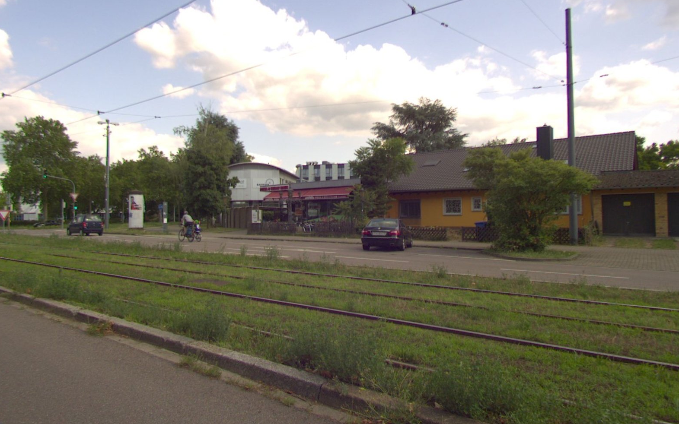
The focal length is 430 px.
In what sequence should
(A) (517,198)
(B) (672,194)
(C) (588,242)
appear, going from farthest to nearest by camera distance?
1. (B) (672,194)
2. (C) (588,242)
3. (A) (517,198)

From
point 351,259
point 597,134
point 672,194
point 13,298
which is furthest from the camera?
point 597,134

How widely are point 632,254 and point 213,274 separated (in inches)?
631

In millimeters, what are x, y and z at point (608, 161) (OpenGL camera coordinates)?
(17749, 3271, -29252)

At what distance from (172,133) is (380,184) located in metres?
27.3

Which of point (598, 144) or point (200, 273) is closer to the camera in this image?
point (200, 273)

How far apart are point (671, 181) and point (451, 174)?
14.4 meters

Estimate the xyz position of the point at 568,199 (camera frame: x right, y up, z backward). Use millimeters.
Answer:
(8165, 435, -15776)

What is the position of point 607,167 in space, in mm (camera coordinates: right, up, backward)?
(17120, 2757, -28275)

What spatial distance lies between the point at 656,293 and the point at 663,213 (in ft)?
63.3

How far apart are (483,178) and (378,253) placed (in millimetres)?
5935

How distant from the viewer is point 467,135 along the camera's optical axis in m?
64.7

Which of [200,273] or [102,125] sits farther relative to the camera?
[102,125]

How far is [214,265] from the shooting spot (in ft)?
41.7

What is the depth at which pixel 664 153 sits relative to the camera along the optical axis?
130ft

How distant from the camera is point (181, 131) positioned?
47112 mm

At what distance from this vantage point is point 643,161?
39897mm

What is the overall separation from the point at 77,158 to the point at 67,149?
2358 millimetres

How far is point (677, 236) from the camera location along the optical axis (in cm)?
2308

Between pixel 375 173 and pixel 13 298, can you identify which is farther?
pixel 375 173

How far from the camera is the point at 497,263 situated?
1474cm

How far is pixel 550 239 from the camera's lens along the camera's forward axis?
60.3ft

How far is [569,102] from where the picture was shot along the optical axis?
69.0 feet
